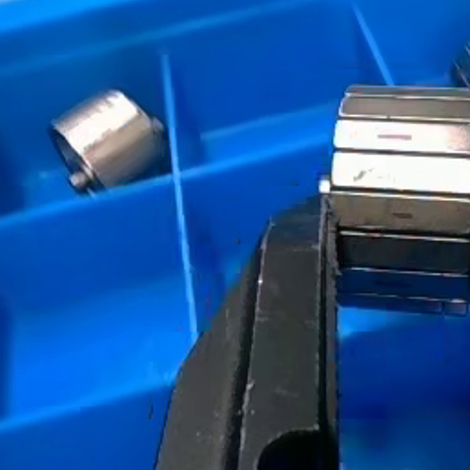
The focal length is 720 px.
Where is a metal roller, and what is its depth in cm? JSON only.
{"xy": [408, 157], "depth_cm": 9.7}
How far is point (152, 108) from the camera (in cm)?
18.0
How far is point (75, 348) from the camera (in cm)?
15.5
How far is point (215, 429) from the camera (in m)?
0.061
